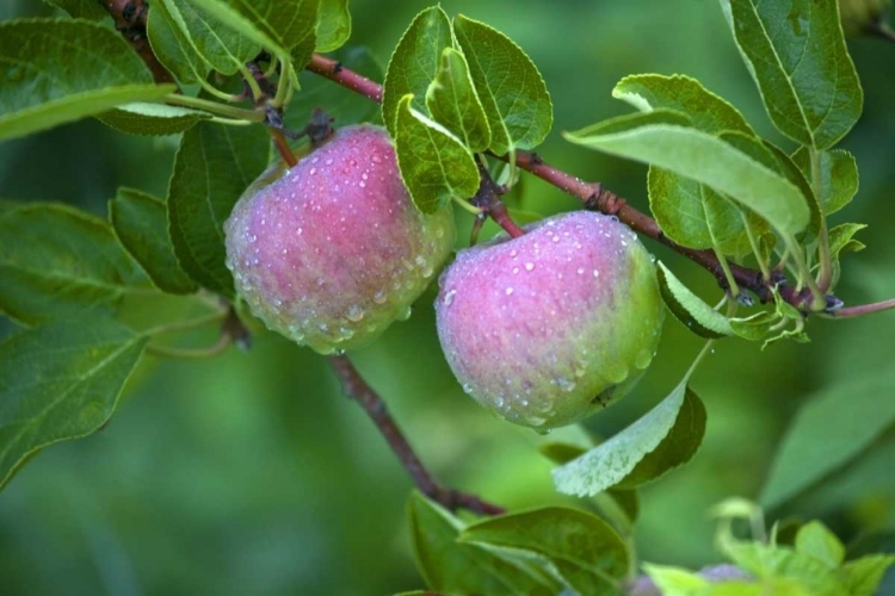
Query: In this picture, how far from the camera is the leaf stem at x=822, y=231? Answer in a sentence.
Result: The depth is 0.523 metres.
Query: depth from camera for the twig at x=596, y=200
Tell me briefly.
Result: Close to 0.545 metres.
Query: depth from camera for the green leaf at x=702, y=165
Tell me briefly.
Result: 0.471 metres or so.
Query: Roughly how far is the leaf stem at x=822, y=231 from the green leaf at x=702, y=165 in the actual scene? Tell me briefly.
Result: Around 0.069 metres, point to point.
